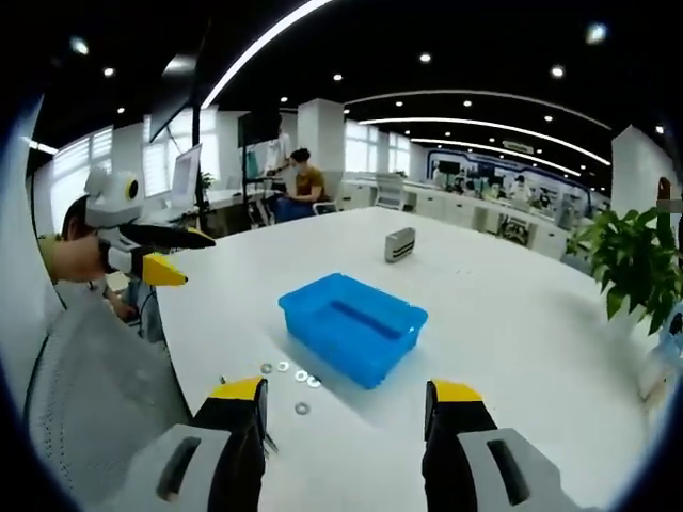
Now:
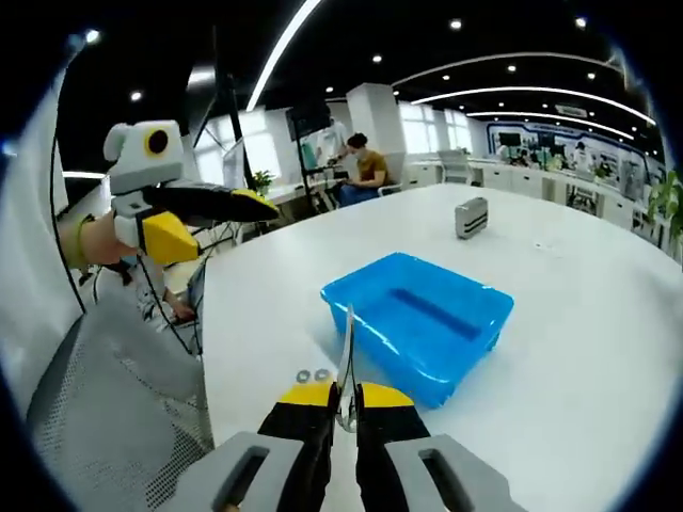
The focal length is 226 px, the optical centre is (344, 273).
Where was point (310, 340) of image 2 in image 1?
[269, 340]
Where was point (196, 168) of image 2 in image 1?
[141, 159]
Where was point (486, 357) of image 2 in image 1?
[408, 354]
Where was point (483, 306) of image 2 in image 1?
[404, 317]
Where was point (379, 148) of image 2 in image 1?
[319, 164]
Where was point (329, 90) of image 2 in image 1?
[283, 99]
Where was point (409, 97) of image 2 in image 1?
[358, 117]
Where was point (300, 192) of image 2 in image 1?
[237, 199]
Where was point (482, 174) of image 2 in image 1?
[416, 199]
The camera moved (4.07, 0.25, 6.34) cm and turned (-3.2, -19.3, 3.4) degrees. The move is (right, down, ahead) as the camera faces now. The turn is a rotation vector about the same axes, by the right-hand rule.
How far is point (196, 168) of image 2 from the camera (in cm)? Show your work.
Match in image 1: (141, 159)
Lens distortion: too large to triangulate
Depth by eye: about 311.2 cm
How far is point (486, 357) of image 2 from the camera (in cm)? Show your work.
Match in image 1: (408, 354)
Lens distortion: too large to triangulate
Depth by eye: about 17.7 cm
